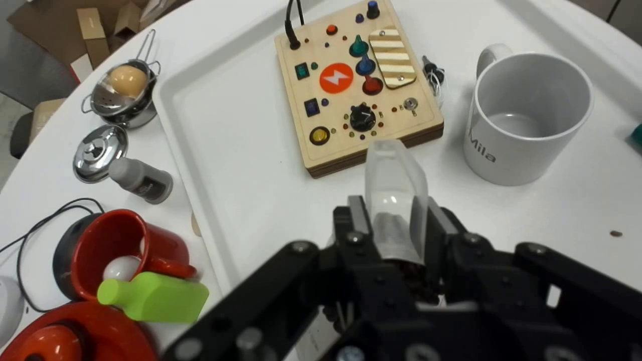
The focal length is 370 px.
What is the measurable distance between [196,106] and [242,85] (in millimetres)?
74

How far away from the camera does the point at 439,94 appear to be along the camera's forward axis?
0.42 meters

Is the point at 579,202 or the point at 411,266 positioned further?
the point at 579,202

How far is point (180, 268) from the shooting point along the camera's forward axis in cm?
36.9

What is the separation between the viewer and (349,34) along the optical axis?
18.08 inches

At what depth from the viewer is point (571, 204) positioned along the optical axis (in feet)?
1.13

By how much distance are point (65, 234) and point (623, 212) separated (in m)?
0.59

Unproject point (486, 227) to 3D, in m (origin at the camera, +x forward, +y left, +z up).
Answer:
(0.356, -0.161, -0.045)

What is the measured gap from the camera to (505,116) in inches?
14.97

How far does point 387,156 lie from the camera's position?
0.19m

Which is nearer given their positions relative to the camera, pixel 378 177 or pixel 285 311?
pixel 285 311

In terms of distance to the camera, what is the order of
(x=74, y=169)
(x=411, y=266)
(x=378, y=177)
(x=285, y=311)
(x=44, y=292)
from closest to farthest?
(x=285, y=311) → (x=411, y=266) → (x=378, y=177) → (x=44, y=292) → (x=74, y=169)

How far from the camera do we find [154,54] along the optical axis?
594 millimetres

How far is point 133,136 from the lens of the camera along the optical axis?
0.54 m

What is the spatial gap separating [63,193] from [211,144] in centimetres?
24.0

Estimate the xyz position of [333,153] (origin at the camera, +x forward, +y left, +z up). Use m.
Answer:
(0.402, -0.014, 0.030)

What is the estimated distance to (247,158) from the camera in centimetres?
46.7

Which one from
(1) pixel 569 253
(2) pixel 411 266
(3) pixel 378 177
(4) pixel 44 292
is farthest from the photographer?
(4) pixel 44 292

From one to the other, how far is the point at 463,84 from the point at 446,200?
14.2 centimetres

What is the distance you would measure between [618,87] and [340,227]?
37.6 centimetres

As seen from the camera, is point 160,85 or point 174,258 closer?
point 174,258

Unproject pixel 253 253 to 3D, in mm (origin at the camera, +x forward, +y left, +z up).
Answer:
(413, 75, -82)

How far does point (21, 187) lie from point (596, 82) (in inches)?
30.36
